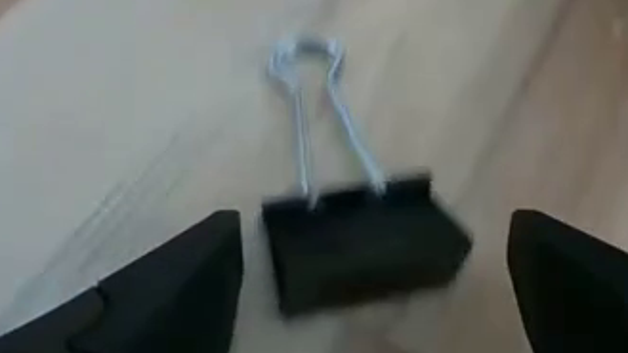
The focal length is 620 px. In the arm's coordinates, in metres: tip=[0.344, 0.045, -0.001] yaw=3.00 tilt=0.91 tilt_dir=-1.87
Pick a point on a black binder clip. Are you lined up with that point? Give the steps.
Black binder clip: pixel (357, 243)
Going straight down, the gripper lands at: (378, 243)
Error right in the picture ≈ -0.003 m
Error up in the picture ≈ 0.001 m
Picture right, in the arm's axes = (cos(yaw), sin(yaw)) = (cos(3.00), sin(3.00)) = (-0.990, 0.141)
Picture up, in the arm's axes = (-sin(yaw), cos(yaw)) = (-0.141, -0.990)
Move = error right × picture right + error up × picture up = -0.003 × (-0.990, 0.141) + 0.001 × (-0.141, -0.990) = (0.003, -0.001) m
Target = tip + move = (0.344, 0.045) + (0.003, -0.001) = (0.347, 0.044) m
Length of the move = √(0.003² + (-0.001)²) = 0.003 m
Lined up (within 0.02 m)? 0.003 < 0.02, so yes
